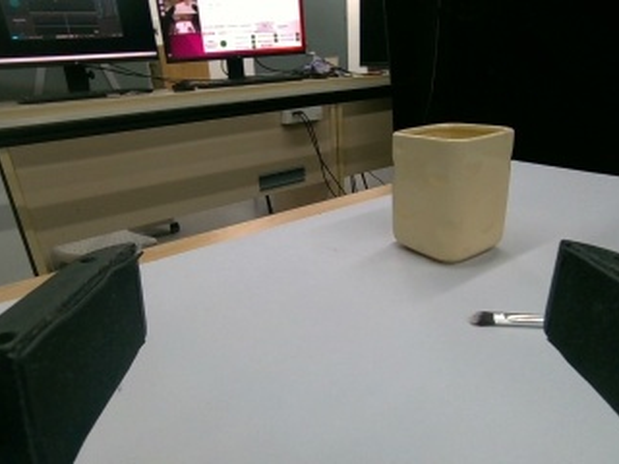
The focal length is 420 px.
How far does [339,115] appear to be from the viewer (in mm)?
1742

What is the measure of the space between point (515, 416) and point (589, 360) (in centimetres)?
15.7

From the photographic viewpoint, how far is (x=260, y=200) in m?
2.603

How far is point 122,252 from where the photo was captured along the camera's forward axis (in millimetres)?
84

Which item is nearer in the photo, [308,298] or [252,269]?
[308,298]

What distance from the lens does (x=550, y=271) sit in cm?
35.0

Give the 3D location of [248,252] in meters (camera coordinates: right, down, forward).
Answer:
(-0.063, 0.021, 0.429)

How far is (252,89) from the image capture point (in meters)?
1.456

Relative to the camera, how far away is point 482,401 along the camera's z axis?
0.735 ft

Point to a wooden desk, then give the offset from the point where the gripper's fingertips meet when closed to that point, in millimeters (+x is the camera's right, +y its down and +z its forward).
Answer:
(178, 165), offset (-463, -240, 1339)

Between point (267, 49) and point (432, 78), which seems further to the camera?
point (267, 49)

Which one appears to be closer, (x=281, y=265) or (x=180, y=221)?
(x=281, y=265)

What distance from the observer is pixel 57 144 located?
122.6 cm

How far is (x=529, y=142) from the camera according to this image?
138.3cm

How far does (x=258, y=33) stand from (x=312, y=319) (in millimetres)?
1744

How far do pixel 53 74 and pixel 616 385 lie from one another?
7.247 feet

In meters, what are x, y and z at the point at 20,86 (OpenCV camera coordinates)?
(-1.239, -0.626, 1.751)

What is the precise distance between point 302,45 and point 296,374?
6.116ft
